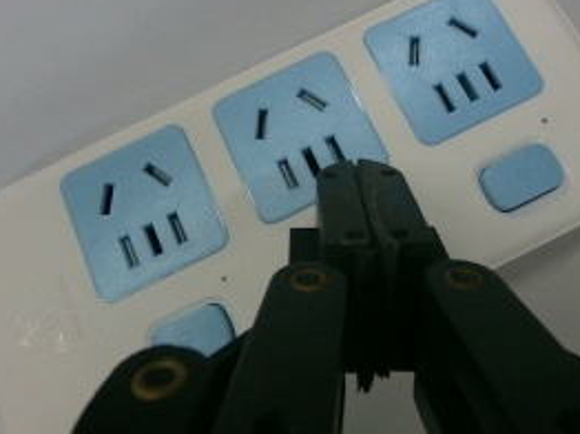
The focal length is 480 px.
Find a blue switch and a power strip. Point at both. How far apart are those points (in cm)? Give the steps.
Blue switch: pixel (523, 176), depth ~ 11.4 cm
Power strip: pixel (116, 257), depth ~ 11.5 cm
Offset in the image plane ~ 9.9 cm
Depth offset = 11.5 - 11.4 = 0.1 cm
Total distance = sqrt(offset in the image plane**2 + depth offset**2) = sqrt(9.9**2 + 0.1**2) = 9.9 cm
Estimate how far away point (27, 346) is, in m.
0.113
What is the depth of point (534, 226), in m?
0.113
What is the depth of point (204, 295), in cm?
11.2
